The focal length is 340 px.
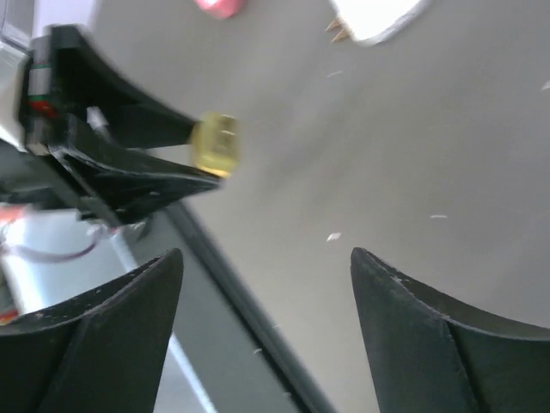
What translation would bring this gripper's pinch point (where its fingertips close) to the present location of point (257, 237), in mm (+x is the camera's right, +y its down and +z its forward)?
(-15, 10, 210)

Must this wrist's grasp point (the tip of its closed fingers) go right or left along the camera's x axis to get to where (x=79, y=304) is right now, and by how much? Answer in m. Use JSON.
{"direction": "left", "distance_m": 0.046}

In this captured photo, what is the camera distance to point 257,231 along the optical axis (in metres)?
0.359

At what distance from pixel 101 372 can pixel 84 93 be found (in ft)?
0.657

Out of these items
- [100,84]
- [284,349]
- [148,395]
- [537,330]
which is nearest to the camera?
[537,330]

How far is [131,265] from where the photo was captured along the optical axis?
1.692 feet

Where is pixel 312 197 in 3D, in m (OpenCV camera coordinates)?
(0.035, -0.011, 0.315)

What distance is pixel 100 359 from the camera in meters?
0.077

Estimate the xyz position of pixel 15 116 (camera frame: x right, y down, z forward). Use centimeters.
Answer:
(-13.1, -4.7, 16.8)

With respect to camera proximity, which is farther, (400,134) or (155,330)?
(400,134)

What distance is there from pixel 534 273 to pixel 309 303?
0.589ft

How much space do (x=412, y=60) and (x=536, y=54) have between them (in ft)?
0.248

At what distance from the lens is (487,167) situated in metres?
0.228

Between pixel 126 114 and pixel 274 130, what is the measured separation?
0.471 ft

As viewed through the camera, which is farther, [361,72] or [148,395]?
[361,72]

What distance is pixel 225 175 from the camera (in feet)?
0.828

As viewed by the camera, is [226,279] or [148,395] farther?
[226,279]

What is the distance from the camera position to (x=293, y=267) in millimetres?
333

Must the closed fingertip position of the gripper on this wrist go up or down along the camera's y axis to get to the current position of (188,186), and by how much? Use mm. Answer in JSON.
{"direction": "up", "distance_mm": 37}

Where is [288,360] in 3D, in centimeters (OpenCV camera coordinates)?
(1.4, 15.7, 34.8)

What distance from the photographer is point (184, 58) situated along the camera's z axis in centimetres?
41.5

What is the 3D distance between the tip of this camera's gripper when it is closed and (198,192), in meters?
0.127

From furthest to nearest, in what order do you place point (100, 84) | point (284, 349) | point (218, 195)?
point (218, 195)
point (284, 349)
point (100, 84)

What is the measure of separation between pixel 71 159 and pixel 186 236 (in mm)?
260

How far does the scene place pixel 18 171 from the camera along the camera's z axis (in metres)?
0.196

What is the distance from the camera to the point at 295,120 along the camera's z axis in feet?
1.053

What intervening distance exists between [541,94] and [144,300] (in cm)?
25.3
